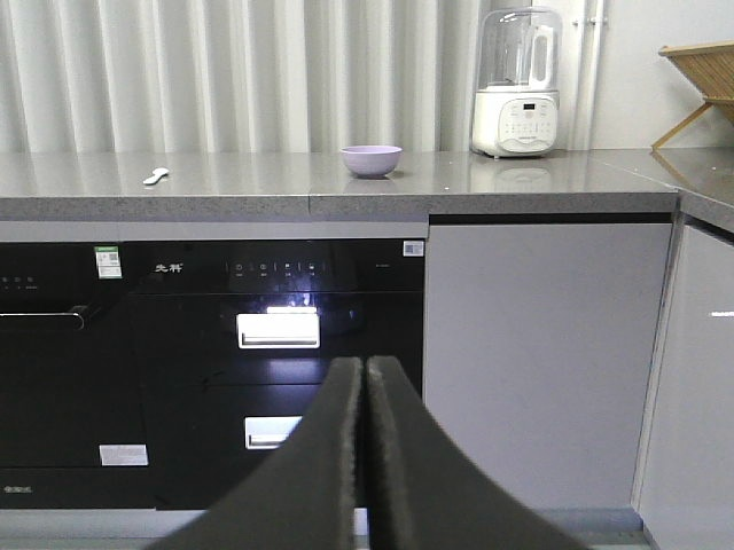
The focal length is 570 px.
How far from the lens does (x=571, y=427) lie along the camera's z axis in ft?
3.964

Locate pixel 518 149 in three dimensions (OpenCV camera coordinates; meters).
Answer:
(0.388, -0.275, 1.454)

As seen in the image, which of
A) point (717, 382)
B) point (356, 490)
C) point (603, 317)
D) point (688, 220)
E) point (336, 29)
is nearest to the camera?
point (356, 490)

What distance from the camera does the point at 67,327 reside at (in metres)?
1.114

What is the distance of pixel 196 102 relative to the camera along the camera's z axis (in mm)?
1661

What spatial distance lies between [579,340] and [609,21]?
916 mm

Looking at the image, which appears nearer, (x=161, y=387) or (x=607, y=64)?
(x=161, y=387)

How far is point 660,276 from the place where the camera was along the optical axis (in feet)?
3.590

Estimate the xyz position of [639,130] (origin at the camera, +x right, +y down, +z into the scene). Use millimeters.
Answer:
(771, -361, 1625)

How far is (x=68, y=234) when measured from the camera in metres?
1.076

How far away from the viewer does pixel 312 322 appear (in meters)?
1.135

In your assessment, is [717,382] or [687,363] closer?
[717,382]

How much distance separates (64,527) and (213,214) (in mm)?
827

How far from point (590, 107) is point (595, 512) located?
1.038 m

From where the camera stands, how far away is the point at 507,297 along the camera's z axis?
1.120m

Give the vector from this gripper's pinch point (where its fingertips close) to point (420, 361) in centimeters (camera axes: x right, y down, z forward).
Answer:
(11.0, 18.3, 104.3)

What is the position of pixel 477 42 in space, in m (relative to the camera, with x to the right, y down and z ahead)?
(0.305, -0.590, 1.573)

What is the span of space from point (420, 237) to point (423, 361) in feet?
0.863

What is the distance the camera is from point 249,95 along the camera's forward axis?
1602mm

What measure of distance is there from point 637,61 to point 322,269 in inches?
43.11

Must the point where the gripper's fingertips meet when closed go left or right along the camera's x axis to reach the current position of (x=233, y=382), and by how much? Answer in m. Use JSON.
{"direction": "left", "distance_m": 0.273}

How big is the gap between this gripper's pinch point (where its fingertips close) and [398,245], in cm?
97.4

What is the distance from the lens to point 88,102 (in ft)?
5.396

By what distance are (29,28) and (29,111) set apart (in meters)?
0.226

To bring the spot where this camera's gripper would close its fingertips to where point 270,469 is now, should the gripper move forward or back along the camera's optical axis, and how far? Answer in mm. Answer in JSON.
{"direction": "back", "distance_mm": 45}

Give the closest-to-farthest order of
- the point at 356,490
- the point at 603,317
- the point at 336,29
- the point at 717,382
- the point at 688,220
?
the point at 356,490 < the point at 717,382 < the point at 688,220 < the point at 603,317 < the point at 336,29

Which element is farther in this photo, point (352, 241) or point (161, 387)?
point (161, 387)
